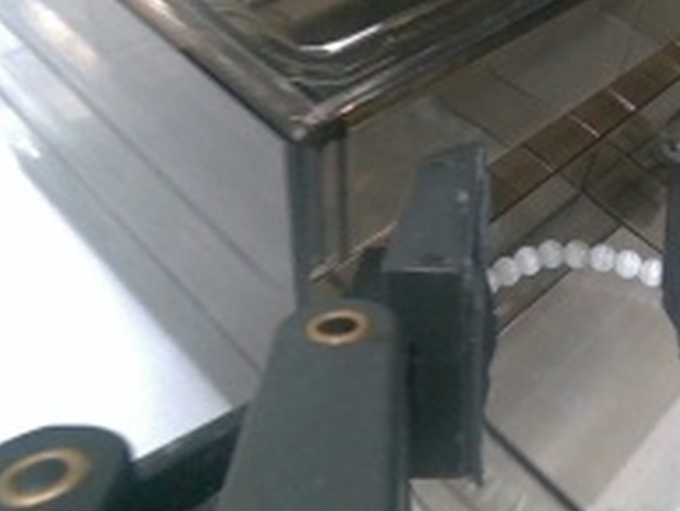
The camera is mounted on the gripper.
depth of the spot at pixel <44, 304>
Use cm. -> 20.4
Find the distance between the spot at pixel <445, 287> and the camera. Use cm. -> 7.3
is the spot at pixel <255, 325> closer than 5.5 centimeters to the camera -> no
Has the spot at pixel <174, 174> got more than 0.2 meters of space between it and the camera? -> no
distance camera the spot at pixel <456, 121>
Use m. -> 0.111
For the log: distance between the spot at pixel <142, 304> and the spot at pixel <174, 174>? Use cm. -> 8.0
